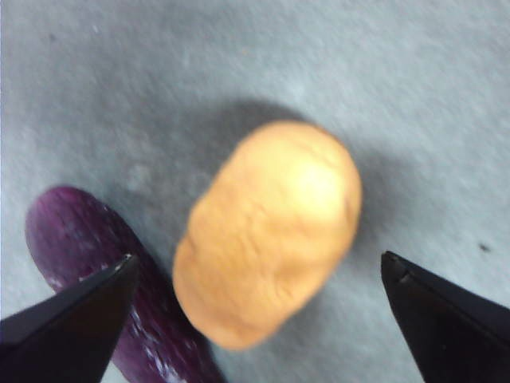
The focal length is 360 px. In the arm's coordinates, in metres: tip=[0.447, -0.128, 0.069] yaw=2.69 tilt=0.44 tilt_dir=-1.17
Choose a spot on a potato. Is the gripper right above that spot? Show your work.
Potato: pixel (273, 223)
Going straight down, the gripper lands at: (260, 265)
Gap right in the image ≈ 0.006 m
Gap up in the image ≈ 0.016 m
Image right, in the arm's axes = (cos(yaw), sin(yaw)) = (cos(2.69), sin(2.69)) = (-0.900, 0.436)
Image up, in the arm's axes = (-sin(yaw), cos(yaw)) = (-0.436, -0.900)
Move = gap right × image right + gap up × image up = 0.006 × (-0.900, 0.436) + 0.016 × (-0.436, -0.900) = (-0.012, -0.012) m
Goal = tip + move = (0.447, -0.128) + (-0.012, -0.012) = (0.435, -0.140) m
Distance to move = √((-0.012)² + (-0.012)²) = 0.017 m
Lined up (within 0.02 m)? 0.017 < 0.02, so yes
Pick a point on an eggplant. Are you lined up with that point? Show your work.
Eggplant: pixel (76, 237)
Going straight down, the gripper lands at: (260, 265)
Gap right in the image ≈ -0.101 m
Gap up in the image ≈ 0.001 m
Image right, in the arm's axes = (cos(yaw), sin(yaw)) = (cos(2.69), sin(2.69)) = (-0.900, 0.436)
Image up, in the arm's axes = (-sin(yaw), cos(yaw)) = (-0.436, -0.900)
Move = gap right × image right + gap up × image up = -0.101 × (-0.900, 0.436) + 0.001 × (-0.436, -0.900) = (0.090, -0.045) m
Goal = tip + move = (0.447, -0.128) + (0.090, -0.045) = (0.537, -0.173) m
Distance to move = √(0.090² + (-0.045)²) = 0.101 m
Lined up (within 0.02 m)? 0.101 ≥ 0.02, so no
